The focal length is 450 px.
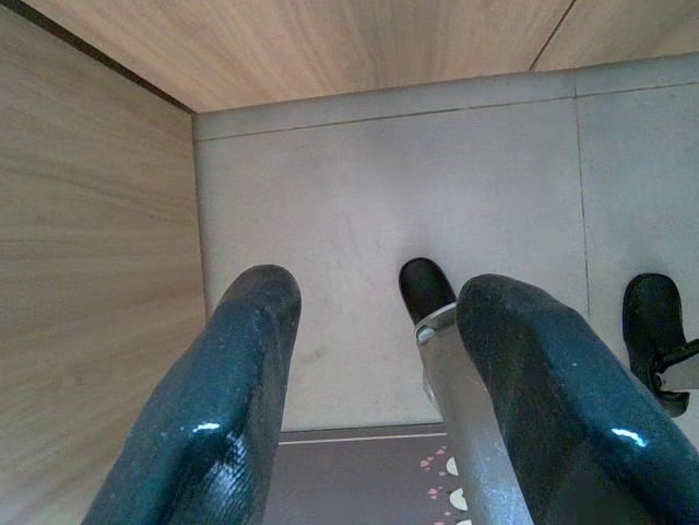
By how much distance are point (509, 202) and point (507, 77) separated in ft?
0.584

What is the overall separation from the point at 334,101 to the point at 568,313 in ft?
2.091

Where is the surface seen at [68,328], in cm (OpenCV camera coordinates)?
(-27.3, 6.5, 42.1)

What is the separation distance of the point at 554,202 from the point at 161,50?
53.6cm

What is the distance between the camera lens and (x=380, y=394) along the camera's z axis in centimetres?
67.2

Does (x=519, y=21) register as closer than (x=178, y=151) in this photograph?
Yes

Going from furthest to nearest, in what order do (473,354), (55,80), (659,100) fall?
(659,100)
(55,80)
(473,354)

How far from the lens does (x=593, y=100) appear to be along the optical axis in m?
0.622

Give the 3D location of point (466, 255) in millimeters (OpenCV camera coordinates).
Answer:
(167, -8, 651)

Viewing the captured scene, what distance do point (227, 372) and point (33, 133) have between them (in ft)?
1.457

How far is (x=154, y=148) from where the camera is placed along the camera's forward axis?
0.569m

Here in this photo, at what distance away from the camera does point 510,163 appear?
25.11 inches

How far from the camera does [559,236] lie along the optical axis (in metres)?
0.635

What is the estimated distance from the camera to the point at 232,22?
41.4 cm

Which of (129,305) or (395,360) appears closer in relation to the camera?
(129,305)

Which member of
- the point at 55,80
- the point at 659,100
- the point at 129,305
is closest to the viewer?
the point at 55,80

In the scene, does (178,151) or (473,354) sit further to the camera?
(178,151)

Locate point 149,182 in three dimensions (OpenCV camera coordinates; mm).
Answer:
(-257, -99, 556)

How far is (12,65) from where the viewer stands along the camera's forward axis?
37.3 centimetres

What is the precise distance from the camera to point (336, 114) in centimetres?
66.0

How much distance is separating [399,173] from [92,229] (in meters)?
0.404

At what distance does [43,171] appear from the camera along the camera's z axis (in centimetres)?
40.0

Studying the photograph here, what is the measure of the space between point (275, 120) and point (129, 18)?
29.2 centimetres
